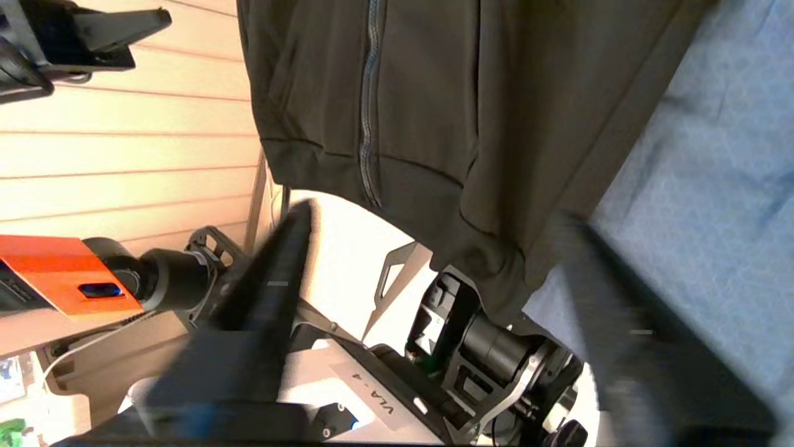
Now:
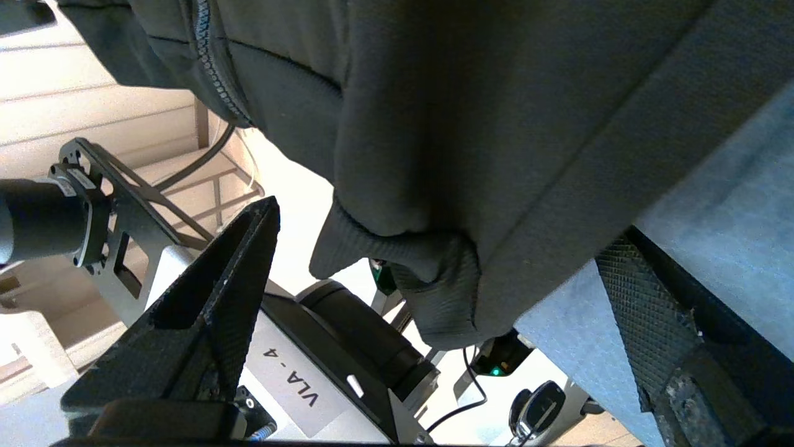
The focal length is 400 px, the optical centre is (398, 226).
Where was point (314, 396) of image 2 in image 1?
[390, 408]
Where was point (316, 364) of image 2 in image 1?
[388, 390]
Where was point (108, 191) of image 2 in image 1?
[228, 263]
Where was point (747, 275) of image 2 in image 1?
[644, 243]
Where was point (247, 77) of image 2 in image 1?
[386, 174]
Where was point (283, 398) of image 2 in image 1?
[370, 404]
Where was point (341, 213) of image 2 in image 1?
[462, 221]
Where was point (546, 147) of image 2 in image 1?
[552, 189]
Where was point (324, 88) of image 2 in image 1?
[438, 177]
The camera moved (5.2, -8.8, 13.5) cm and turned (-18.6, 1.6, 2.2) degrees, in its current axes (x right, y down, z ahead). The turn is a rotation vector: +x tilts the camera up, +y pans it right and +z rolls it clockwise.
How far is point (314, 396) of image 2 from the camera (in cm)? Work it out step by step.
In image 1: (390, 408)
Lens distortion: small
Corrected for the turn = (390, 408) rotated by (18.6, -1.6, -2.2) degrees = (384, 268)
Shift in y = 268 - 396 = -128 px
Pixels from centre = 268 - 226 = 42 px
Depth = (focal length * move down - pixels from centre * move ahead) / shift = (400 * (-8.8) - 42 * 13.5) / (-128) = (-3520 - 567) / (-128) = -4087 / (-128) = 31.9 cm
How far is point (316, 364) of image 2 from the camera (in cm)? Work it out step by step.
In image 1: (388, 390)
Lens distortion: small
Corrected for the turn = (388, 390) rotated by (18.6, -1.6, -2.2) degrees = (381, 252)
Shift in y = 252 - 364 = -112 px
Pixels from centre = 252 - 226 = 26 px
Depth = (focal length * move down - pixels from centre * move ahead) / shift = (400 * (-8.8) - 26 * 13.5) / (-112) = (-3520 - 351) / (-112) = -3871 / (-112) = 34.6 cm
